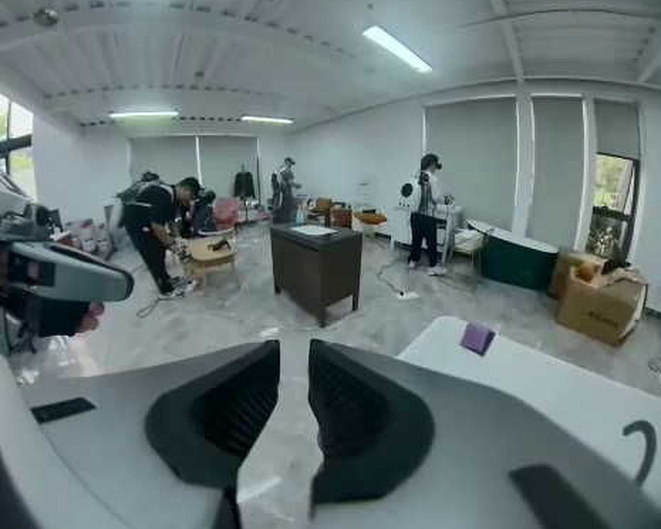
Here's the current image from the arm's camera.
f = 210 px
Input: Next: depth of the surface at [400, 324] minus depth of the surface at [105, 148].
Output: Something like -0.73 meters.
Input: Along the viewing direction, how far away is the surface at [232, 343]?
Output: I'd estimate 1.62 meters.
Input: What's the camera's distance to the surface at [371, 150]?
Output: The surface at [371, 150] sits about 4.30 meters away.
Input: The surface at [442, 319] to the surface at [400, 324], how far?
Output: They're about 0.95 meters apart.
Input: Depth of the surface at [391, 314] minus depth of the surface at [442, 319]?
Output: 1.05 meters farther.
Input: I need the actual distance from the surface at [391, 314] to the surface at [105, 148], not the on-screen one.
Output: Best guess: 6.14 meters.
